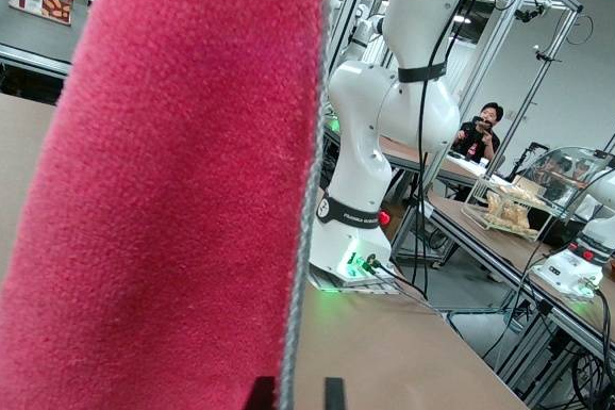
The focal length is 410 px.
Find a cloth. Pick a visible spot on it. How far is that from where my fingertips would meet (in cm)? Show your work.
Where the fingertips would meet: pixel (299, 400), depth ~ 16.4 cm
Cloth: pixel (142, 316), depth ~ 13.5 cm
Ahead = object depth - fingertip depth = 13.5 - 16.4 = -2.9 cm
Right of the fingertips ~ -5.0 cm
Down from the fingertips ~ -3.8 cm
Distance = sqrt(ahead**2 + right**2 + down**2) = sqrt((-2.9)**2 + (-5.0)**2 + (-3.8)**2) = 6.9 cm
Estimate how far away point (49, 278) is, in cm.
12.0
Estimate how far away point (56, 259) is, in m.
0.12
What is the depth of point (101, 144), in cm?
11.2
